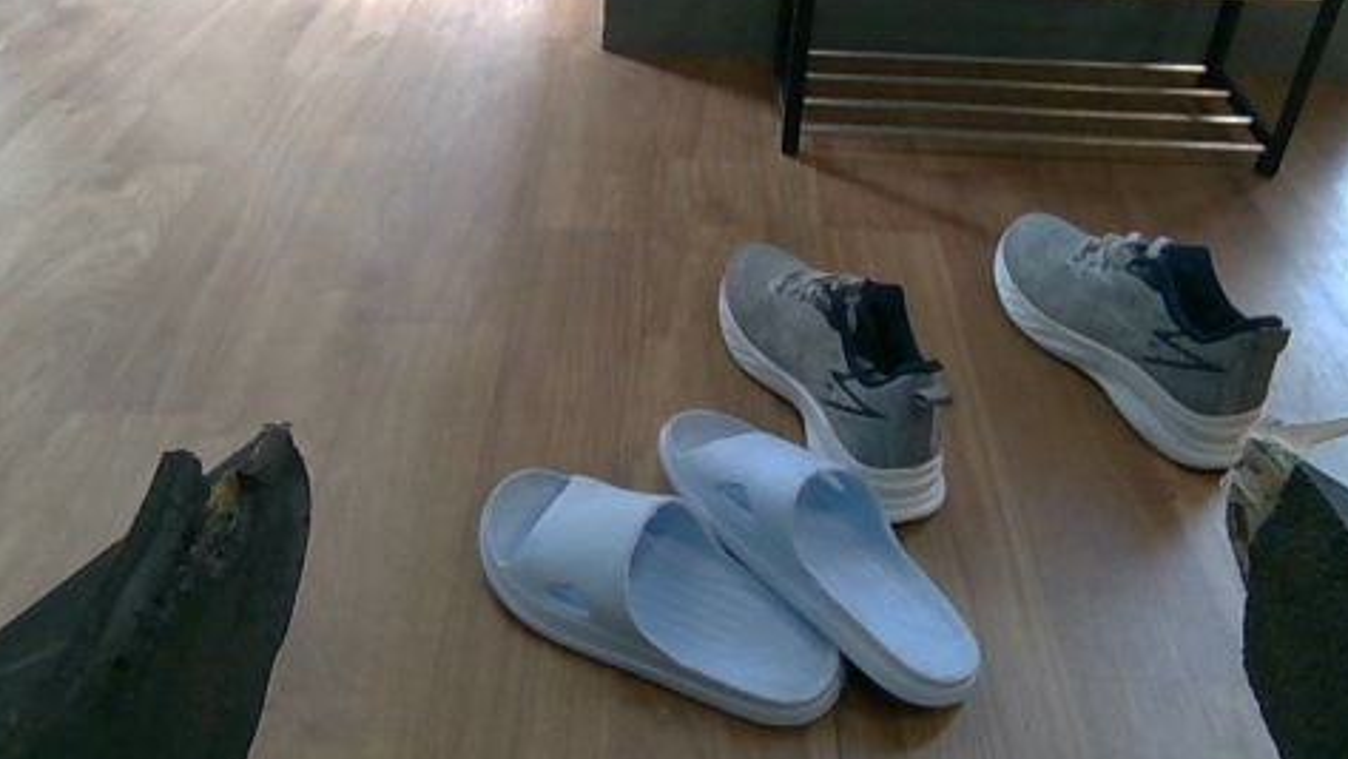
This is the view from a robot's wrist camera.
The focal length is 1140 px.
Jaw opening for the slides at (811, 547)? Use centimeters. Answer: ~8.3 cm
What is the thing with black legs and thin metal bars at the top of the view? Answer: It looks like a low rack, probably for shoes.
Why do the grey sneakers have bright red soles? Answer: Their soles are white, not red.
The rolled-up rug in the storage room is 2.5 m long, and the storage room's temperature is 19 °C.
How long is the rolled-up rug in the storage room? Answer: 2.5 m
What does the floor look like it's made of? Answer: It looks like wood or wood-effect planks.
